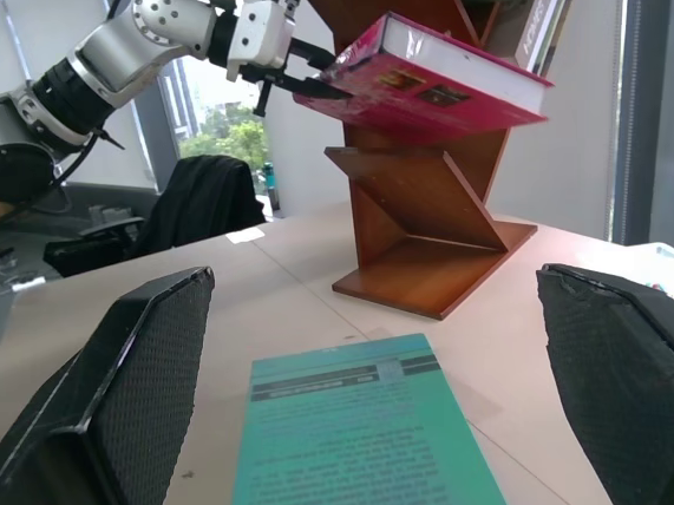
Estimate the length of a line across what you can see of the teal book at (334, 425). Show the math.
Physical span ≈ 16.6 cm
Edges: (244, 425), (468, 425)
Apparent span = 468 - 244 = 224 px
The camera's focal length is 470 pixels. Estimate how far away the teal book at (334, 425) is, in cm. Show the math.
Depth = focal length * physical span / apparent span = 470 * 16.6 / 224 = 34.8 cm
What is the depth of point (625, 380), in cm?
7.0
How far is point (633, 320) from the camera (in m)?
0.071
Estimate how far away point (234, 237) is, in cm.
87.7
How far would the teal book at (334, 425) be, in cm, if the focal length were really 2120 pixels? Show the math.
Depth = focal length * physical span / apparent span = 2120 * 16.6 / 224 = 157.1 cm
